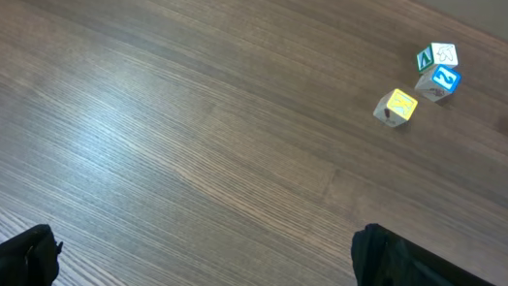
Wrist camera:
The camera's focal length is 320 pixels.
For a two-finger grasp, how wide is the cream cube near (x=396, y=107) (cm)? -> 3.8 centimetres
Find the distance between the cream cube near (x=396, y=107) and the camera. I need it in cm. -> 37.0 centimetres
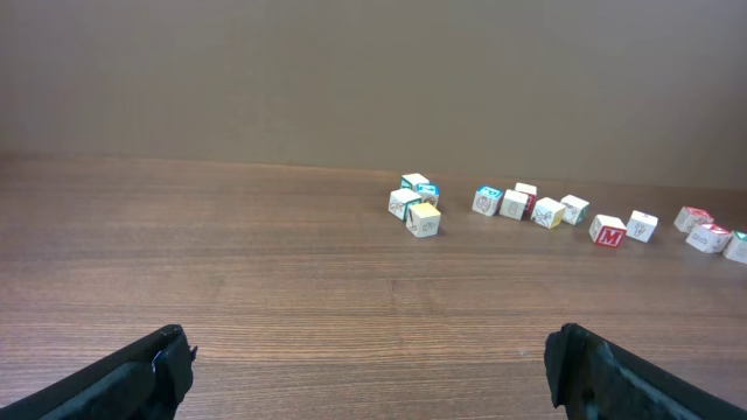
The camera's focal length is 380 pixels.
Find the distance between the cream cube near (x=424, y=216) and the camera. I need it in cm. -> 46.0 centimetres
